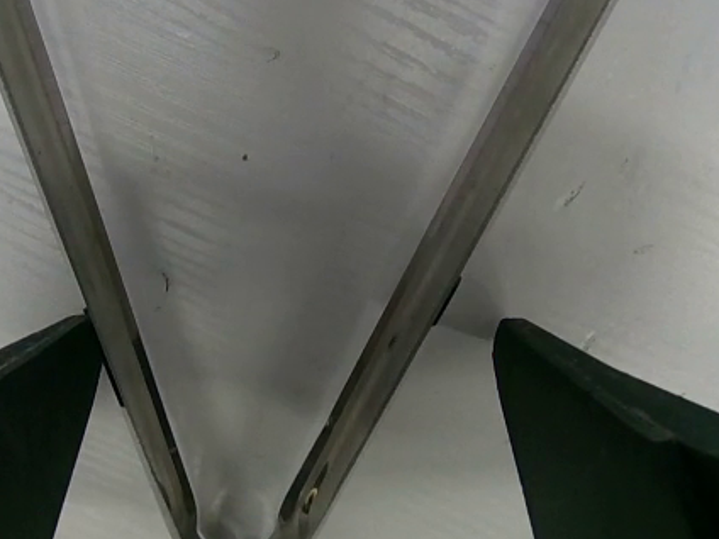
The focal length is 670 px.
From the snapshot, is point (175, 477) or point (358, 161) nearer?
point (358, 161)

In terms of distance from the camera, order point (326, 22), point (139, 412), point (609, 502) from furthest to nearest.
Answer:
point (139, 412) > point (326, 22) > point (609, 502)

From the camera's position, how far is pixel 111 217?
138 millimetres

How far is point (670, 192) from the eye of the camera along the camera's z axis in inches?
5.69

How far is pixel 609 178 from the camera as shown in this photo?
0.467 feet

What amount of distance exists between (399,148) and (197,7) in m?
0.05

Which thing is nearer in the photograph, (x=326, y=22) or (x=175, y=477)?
(x=326, y=22)

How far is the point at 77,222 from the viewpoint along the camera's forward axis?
136mm

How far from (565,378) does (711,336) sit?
69 mm

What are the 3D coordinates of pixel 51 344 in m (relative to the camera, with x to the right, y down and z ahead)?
(-0.058, 0.014, 0.123)

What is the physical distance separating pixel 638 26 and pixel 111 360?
0.13m

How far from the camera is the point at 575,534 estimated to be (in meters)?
0.11

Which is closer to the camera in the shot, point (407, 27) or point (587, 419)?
point (587, 419)

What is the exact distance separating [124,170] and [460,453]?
4.12 inches

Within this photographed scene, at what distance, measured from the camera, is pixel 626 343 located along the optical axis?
158mm

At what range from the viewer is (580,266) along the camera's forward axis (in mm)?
150

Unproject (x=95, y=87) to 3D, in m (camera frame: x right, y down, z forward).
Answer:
(-0.052, -0.036, 0.127)

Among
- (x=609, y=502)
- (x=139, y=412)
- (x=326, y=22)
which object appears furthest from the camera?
(x=139, y=412)

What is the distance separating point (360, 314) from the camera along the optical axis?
151 millimetres

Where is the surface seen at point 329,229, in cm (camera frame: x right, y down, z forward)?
(-0.7, -0.9, 14.2)

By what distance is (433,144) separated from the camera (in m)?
0.14

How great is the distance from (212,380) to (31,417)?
4.8 centimetres

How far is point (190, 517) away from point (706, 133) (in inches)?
5.95
